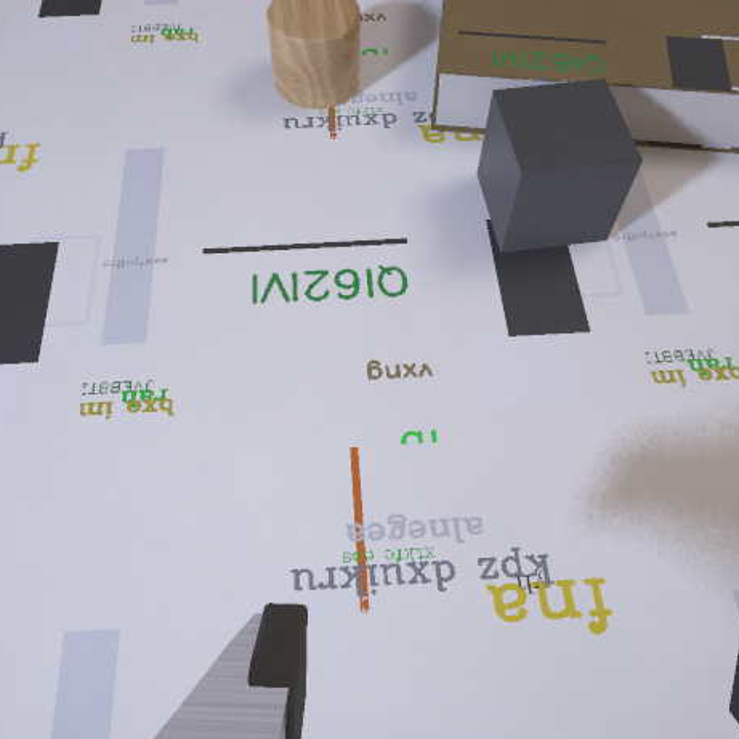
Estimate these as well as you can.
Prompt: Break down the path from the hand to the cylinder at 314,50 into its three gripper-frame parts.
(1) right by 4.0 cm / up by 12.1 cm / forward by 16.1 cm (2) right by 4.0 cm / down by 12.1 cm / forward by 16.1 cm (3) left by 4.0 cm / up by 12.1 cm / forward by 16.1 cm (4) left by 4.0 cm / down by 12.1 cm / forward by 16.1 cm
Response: 3

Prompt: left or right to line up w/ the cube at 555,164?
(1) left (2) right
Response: 2

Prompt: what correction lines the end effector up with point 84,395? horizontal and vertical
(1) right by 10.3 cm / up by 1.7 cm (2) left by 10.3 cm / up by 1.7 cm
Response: 2

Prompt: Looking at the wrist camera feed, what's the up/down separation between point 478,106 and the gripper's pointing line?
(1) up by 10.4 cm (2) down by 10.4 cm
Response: 1

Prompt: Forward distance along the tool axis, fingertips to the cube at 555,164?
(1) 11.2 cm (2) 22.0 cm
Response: 1

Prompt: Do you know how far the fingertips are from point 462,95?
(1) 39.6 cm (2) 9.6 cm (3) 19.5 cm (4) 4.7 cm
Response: 3

